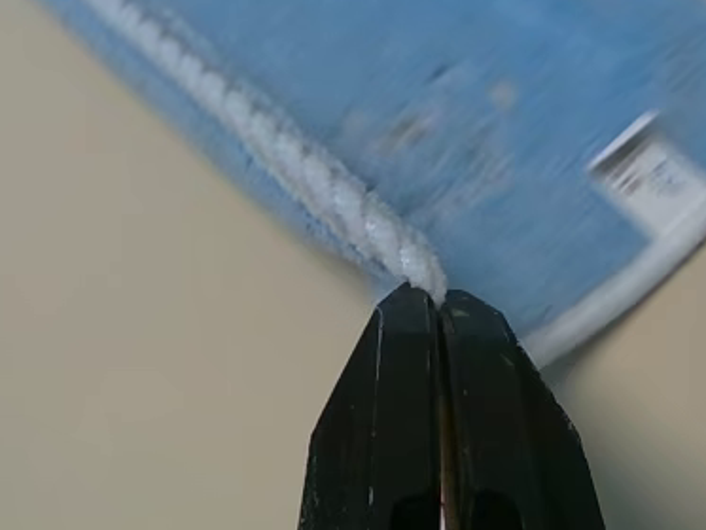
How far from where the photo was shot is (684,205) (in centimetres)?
20.7

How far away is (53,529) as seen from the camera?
0.20 m

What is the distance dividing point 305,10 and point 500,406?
0.16 metres

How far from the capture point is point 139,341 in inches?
8.77

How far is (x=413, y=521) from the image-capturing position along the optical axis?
8.1cm

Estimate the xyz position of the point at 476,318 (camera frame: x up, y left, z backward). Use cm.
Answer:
(-0.8, -1.8, -11.2)

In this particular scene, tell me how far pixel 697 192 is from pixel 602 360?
0.06 metres

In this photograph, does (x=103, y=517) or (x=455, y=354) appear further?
(x=103, y=517)

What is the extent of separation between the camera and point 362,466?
3.31 inches

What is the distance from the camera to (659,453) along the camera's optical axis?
0.620 feet

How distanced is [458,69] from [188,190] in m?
0.10

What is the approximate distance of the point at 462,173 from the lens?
192 millimetres

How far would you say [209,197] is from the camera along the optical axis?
24.4 centimetres

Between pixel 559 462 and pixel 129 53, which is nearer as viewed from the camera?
pixel 559 462

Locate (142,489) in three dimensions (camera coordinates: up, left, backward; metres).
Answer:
(-0.060, 0.056, -0.201)

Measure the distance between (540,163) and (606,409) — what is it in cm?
6.6

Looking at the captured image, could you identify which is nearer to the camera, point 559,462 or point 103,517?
point 559,462

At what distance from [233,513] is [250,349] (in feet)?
0.15

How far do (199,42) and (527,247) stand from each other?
0.363ft

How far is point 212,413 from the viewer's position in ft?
0.69

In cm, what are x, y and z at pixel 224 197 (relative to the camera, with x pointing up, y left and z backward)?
(2.2, 4.2, -24.3)
